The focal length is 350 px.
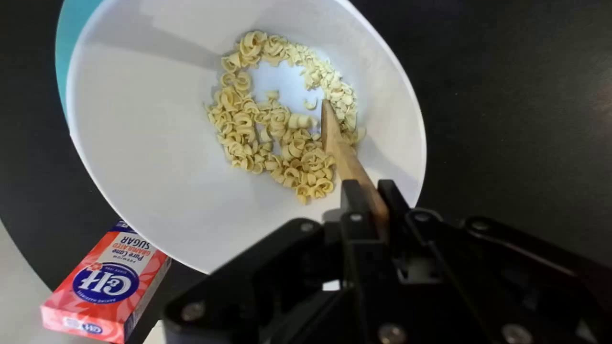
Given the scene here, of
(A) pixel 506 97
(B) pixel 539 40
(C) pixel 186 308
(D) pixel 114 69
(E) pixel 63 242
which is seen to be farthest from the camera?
(E) pixel 63 242

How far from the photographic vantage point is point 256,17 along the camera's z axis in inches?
13.28

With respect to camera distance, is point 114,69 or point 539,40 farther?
point 539,40

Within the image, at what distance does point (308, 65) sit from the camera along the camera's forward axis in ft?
1.250

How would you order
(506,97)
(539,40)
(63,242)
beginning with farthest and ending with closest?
(63,242), (506,97), (539,40)

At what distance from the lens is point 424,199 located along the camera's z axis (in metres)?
0.473

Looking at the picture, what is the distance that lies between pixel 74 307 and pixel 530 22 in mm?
590

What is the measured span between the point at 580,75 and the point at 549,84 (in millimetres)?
30

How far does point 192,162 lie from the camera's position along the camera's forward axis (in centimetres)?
39.5

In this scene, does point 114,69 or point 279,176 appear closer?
point 114,69

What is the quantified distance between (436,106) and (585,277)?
0.339 meters

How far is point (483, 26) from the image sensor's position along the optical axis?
0.363 m

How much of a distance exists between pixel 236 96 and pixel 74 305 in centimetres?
30.9

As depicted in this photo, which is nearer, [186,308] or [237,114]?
[186,308]

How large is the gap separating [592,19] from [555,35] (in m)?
0.033

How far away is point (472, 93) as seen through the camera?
15.65 inches

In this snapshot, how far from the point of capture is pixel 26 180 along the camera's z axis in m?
0.521

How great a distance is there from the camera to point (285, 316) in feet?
0.366

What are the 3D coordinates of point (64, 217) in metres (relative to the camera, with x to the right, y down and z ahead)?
(-0.382, 0.070, 0.551)

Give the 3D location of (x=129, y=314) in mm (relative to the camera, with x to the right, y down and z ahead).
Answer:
(-212, 169, 417)

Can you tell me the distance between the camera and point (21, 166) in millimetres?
508

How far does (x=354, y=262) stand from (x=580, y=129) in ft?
1.442

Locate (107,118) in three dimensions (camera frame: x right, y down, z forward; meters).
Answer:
(-0.175, -0.048, 0.306)
